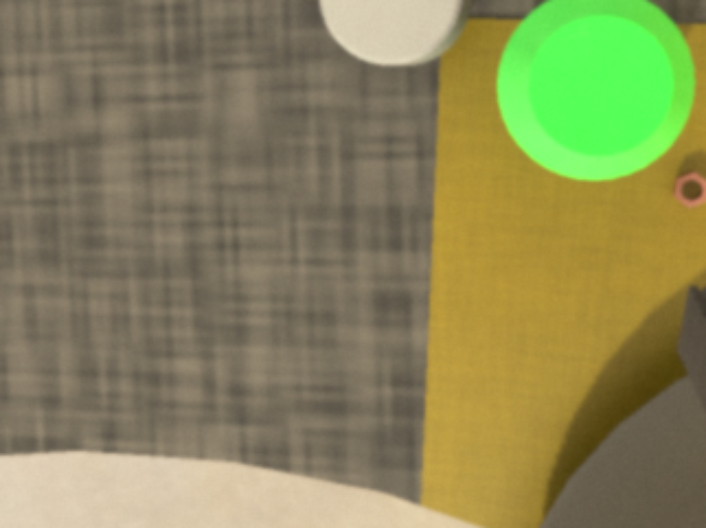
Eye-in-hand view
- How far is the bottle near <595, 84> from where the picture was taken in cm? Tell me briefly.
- Roughly 21.6 cm from the viewpoint.
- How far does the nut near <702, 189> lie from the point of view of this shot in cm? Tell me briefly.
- It's roughly 31.2 cm from the lens.
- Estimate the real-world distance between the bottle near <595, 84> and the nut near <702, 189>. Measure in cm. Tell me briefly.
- Close to 11.1 cm.
